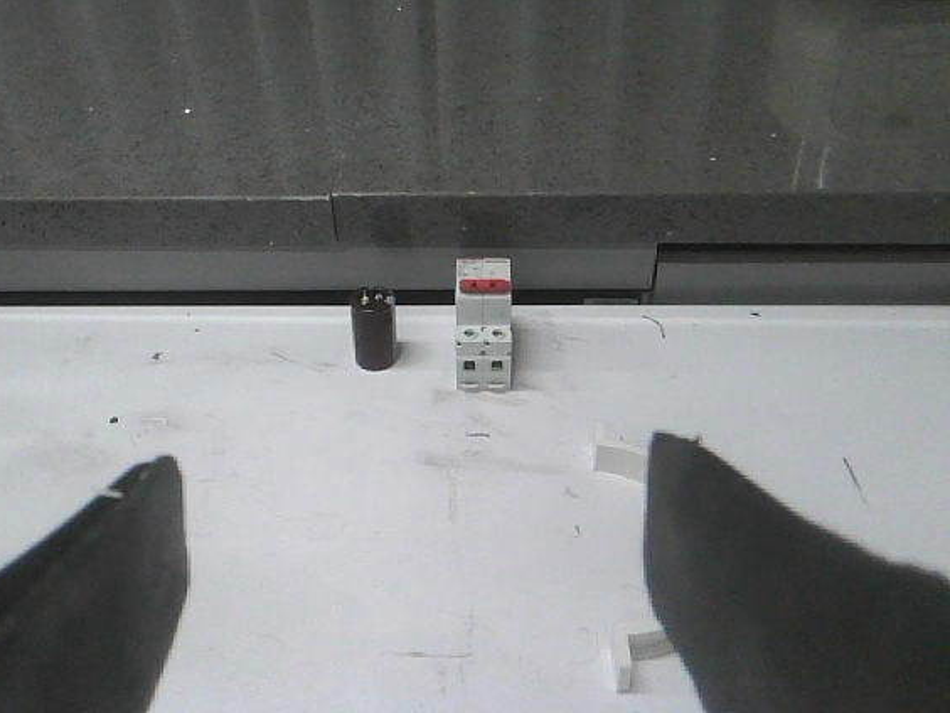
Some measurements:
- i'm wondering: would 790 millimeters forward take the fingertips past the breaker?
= Yes
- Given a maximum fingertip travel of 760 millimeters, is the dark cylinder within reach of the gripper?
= Yes
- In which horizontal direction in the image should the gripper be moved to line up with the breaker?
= right
